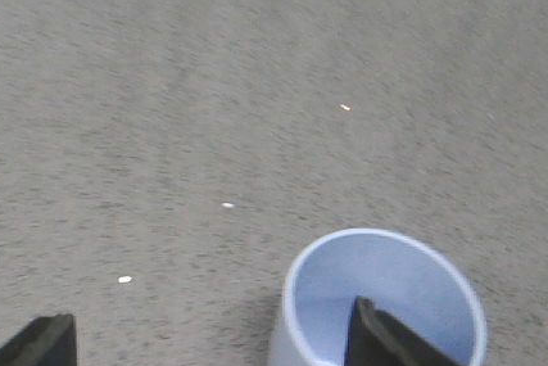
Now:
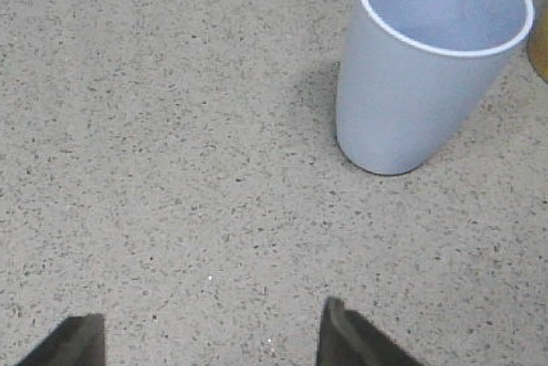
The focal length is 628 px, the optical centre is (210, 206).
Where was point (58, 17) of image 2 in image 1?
[168, 178]
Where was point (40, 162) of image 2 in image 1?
[137, 346]
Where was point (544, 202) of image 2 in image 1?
out of view
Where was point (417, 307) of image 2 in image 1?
out of view
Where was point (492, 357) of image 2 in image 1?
out of view
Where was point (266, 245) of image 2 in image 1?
out of view
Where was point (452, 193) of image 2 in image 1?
out of view
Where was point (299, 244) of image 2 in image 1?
out of view
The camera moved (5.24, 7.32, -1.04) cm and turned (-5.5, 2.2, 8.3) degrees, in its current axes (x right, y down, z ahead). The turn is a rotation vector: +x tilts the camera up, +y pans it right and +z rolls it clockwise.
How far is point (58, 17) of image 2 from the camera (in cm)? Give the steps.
Match in image 1: (168, 178)
Lens distortion: small
Without the rotation = (168, 178) rotated by (5.5, -2.2, -8.3) degrees = (135, 125)
Disparity in y = 125 - 17 = 108 px
Pixels from centre = 125 - 206 = -81 px
Depth = (focal length * move down - pixels from centre * move ahead) / disparity = (628 * 7.32 - (-81) * (-1.04)) / 108 = (4596.96 - 84.24) / 108 = 4512.72 / 108 = 41.8 cm
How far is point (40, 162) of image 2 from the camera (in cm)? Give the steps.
Match in image 1: (137, 346)
Lens distortion: small
Without the rotation = (137, 346) rotated by (5.5, -2.2, -8.3) degrees = (130, 295)
Disparity in y = 295 - 162 = 133 px
Pixels from centre = 295 - 206 = 89 px
Depth = (focal length * move down - pixels from centre * move ahead) / disparity = (628 * 7.32 - 89 * (-1.04)) / 133 = (4596.96 - (-92.56)) / 133 = 4689.52 / 133 = 35.3 cm
